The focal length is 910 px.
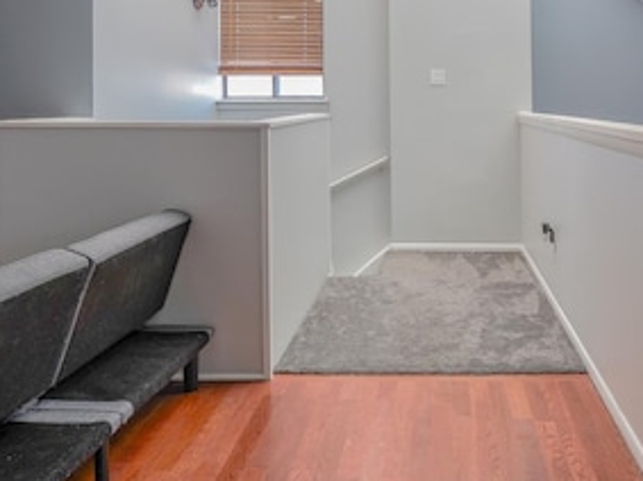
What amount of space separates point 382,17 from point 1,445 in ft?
17.8

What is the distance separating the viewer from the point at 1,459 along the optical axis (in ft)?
6.83

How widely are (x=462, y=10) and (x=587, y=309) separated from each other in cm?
343

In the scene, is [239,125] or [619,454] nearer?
[619,454]

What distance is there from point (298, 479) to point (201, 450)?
1.26 ft

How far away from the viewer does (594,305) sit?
3.38 metres

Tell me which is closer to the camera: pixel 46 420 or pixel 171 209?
pixel 46 420

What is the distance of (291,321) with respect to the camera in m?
4.05

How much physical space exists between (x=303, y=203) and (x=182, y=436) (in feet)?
5.79

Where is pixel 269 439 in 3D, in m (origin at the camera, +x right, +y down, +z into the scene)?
(-0.17, 0.62, 2.89)

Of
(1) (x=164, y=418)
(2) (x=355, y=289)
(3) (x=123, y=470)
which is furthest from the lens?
(2) (x=355, y=289)

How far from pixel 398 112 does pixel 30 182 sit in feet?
11.4

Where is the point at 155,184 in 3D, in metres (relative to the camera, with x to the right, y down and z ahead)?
(-0.63, -0.21, 3.46)

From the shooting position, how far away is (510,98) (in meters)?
6.41

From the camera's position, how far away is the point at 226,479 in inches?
101

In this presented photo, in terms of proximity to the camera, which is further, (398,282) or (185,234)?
(398,282)

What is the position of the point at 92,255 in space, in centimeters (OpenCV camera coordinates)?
(-60, 4, 239)

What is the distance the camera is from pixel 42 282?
2016 mm

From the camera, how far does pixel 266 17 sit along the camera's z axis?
706 cm

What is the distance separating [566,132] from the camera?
4048 mm

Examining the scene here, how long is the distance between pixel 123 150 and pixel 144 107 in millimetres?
1848

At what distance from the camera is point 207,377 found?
11.6ft

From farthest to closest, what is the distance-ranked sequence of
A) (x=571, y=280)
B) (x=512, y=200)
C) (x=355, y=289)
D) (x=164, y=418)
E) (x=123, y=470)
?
1. (x=512, y=200)
2. (x=355, y=289)
3. (x=571, y=280)
4. (x=164, y=418)
5. (x=123, y=470)
